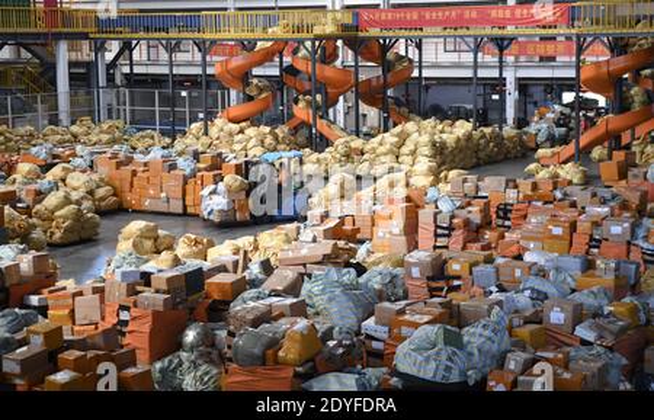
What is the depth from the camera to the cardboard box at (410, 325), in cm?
829.7
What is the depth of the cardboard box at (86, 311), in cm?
961.7
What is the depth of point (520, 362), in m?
7.523
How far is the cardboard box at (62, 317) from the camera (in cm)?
966.4
